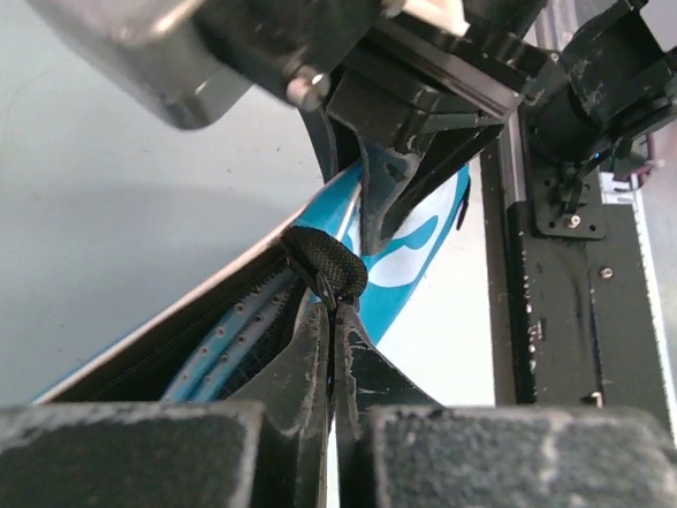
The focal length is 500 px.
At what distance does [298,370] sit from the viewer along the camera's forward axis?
0.306ft

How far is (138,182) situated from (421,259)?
25.7 cm

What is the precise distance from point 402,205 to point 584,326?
0.985ft

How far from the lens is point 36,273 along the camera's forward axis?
1.188 feet

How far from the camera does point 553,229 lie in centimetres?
43.5

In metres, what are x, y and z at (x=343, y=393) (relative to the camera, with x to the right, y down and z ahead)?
(0.001, 0.023, 0.083)

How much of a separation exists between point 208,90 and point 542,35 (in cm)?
52.7

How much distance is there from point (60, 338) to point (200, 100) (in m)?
0.34

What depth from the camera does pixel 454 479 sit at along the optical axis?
0.102ft

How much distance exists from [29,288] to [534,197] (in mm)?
416

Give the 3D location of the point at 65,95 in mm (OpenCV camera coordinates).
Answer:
(-226, -131, 406)

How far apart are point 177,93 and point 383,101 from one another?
0.05 m

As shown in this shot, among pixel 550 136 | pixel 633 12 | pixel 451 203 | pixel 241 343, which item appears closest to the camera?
pixel 241 343

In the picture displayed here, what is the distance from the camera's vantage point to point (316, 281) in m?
0.15

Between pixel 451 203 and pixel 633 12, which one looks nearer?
pixel 451 203

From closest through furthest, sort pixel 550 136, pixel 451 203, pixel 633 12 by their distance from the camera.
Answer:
pixel 451 203 < pixel 633 12 < pixel 550 136

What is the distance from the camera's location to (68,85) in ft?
1.34

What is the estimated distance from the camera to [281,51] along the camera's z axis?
6.5 cm

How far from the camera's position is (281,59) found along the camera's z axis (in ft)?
0.21

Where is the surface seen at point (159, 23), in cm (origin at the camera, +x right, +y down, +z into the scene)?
(-2.2, -2.9, 6.2)

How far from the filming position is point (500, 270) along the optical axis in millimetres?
434

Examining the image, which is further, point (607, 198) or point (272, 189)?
point (607, 198)

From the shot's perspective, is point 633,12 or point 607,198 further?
point 607,198
